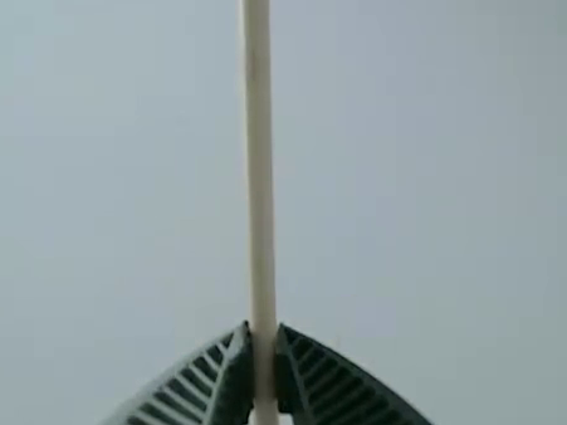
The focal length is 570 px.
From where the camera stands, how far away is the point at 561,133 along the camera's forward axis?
0.481 metres

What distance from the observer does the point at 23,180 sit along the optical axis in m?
0.456

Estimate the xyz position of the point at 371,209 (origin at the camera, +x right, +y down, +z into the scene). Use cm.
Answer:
(7.6, -0.3, 48.6)

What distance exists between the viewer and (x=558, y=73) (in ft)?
1.580

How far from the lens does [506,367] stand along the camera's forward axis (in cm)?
47.4

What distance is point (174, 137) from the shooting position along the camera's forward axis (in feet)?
1.577

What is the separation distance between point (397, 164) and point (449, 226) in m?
0.070

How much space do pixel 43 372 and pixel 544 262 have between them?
0.415 meters

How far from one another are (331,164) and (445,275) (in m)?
0.137

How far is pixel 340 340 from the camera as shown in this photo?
0.480 m

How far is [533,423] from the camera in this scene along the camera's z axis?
471 millimetres

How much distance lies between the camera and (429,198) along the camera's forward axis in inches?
19.08

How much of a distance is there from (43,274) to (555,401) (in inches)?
16.93

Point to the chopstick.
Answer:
(255, 161)

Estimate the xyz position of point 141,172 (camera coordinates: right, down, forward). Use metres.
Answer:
(-0.118, -0.033, 0.481)
